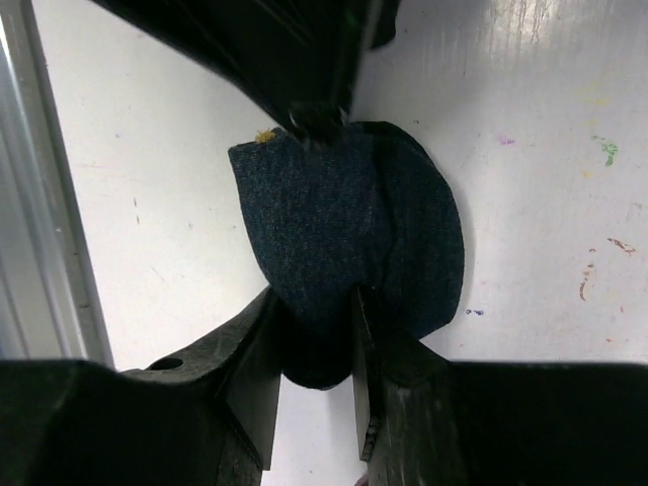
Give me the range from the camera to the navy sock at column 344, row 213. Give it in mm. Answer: 119 mm
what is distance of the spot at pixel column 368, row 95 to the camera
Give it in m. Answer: 0.136 m
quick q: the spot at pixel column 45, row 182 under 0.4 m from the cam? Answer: Yep
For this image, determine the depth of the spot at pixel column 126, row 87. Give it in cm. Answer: 16.0 cm
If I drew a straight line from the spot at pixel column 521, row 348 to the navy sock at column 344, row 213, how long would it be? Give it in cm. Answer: 8.8 cm
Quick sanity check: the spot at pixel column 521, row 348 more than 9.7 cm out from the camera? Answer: Yep
